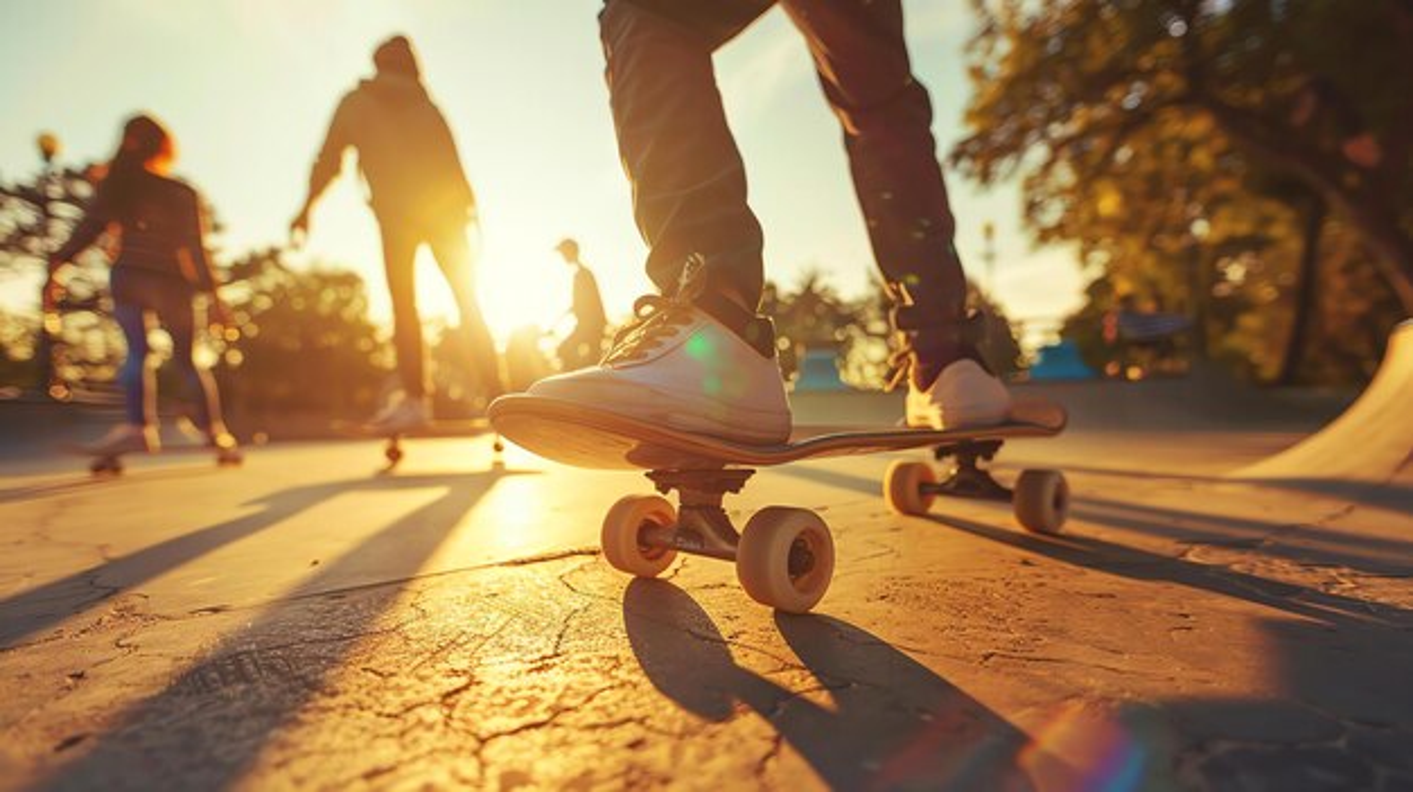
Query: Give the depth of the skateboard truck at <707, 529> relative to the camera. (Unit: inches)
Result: 33
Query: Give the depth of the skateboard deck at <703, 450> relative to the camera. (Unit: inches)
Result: 31
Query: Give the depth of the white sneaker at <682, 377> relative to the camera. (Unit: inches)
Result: 33
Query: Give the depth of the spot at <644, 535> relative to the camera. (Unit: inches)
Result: 36
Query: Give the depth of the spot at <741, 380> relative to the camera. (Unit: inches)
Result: 34
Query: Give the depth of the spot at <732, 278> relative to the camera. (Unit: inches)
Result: 35
